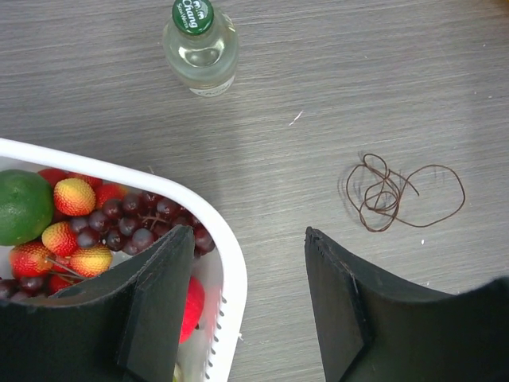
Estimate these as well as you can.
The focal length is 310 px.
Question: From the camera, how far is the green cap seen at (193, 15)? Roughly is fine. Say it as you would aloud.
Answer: Twenty centimetres.

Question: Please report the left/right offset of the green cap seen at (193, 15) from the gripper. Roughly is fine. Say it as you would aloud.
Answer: Left: four centimetres.

